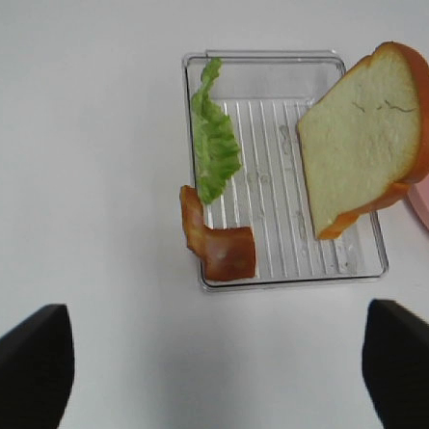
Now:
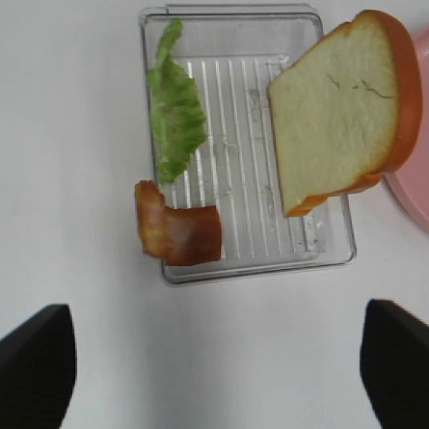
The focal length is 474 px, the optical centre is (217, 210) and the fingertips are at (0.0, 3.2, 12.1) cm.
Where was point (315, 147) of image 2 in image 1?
[344, 169]
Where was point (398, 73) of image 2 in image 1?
[418, 89]
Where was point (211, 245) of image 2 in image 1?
[246, 262]
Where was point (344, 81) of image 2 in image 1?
[369, 105]
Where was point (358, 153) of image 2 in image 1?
[385, 165]
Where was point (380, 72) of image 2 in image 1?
[401, 91]
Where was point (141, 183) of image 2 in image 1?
[185, 187]
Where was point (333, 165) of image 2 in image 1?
[362, 181]
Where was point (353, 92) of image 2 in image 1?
[377, 113]
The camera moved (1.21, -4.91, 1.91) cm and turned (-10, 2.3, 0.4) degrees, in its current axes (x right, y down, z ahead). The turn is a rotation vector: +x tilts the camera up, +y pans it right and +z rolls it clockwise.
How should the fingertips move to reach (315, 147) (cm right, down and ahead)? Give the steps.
In image 1: (344, 169)
Lens distortion: small
Without the rotation = (344, 169) rotated by (10, -2.3, -0.4) degrees = (327, 83)
Shift in y = 83 − 147 = -64 px
Pixels from centre = 83 − 210 = -127 px
Depth = (focal length × move down − pixels from centre × move ahead) ÷ shift = (474 × (-4.91) − (-127) × 1.91) ÷ (-64) = (-2327.34 − (-242.57)) ÷ (-64) = -2084.77 ÷ (-64) = 32.6 cm
Right of the camera = (x − centre x) × depth ÷ focal length = (315 − 217) × 32.6 ÷ 474 = 6.7 cm
Down from the camera = (y − centre y) × depth ÷ focal length = (147 − 210) × 32.6 ÷ 474 = -4.3 cm
From the fingertips = (right, down, depth) − fingertips = (6.7, -4.3, 32.6) − (0.0, 3.2, 12.1) = (6.7, -7.5, 20.5) cm
Between the fingers? no
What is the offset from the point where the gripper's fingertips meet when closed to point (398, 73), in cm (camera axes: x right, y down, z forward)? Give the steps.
In image 1: (418, 89)
Lens distortion: small
Without the rotation = (418, 89) rotated by (10, -2.3, -0.4) degrees = (406, -3)
Shift in y = -3 − 73 = -76 px
Pixels from centre = -3 − 210 = -213 px
Depth = (focal length × move down − pixels from centre × move ahead) ÷ shift = (474 × (-4.91) − (-213) × 1.91) ÷ (-76) = (-2327.34 − (-406.83)) ÷ (-76) = -1920.51 ÷ (-76) = 25.3 cm
Right of the camera = (x − centre x) × depth ÷ focal length = (398 − 217) × 25.3 ÷ 474 = 9.7 cm
Down from the camera = (y − centre y) × depth ÷ focal length = (73 − 210) × 25.3 ÷ 474 = -7.3 cm
From the fingertips = (right, down, depth) − fingertips = (9.7, -7.3, 25.3) − (0.0, 3.2, 12.1) = (9.7, -10.5, 13.2) cm
Between the fingers? no
